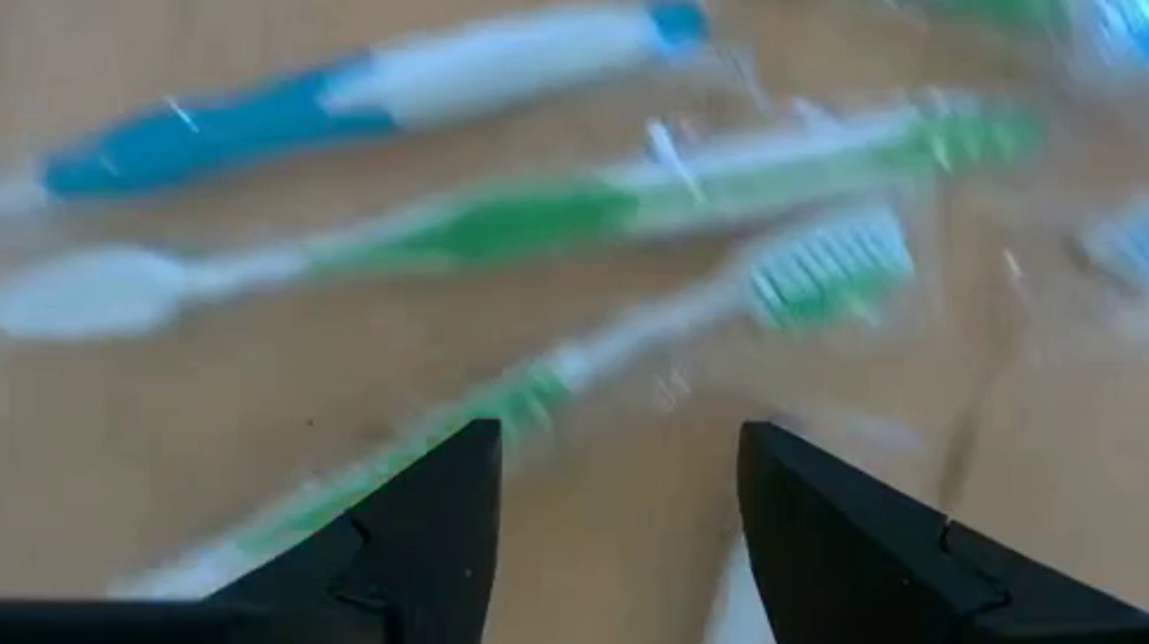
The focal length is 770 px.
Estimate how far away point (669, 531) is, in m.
0.141
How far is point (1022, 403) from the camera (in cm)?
14.3
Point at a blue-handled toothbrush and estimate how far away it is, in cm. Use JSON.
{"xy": [432, 79], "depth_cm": 13.3}
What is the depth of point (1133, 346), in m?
0.143
